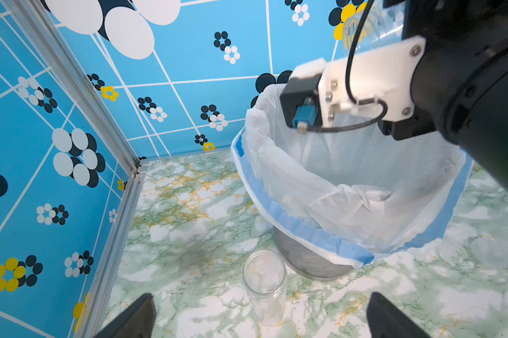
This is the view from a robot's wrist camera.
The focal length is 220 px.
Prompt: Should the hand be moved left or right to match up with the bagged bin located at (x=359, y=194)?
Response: Right

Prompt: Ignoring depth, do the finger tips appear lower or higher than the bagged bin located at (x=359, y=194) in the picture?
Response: Lower

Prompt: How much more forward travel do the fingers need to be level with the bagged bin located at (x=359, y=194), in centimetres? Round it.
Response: 11 centimeters

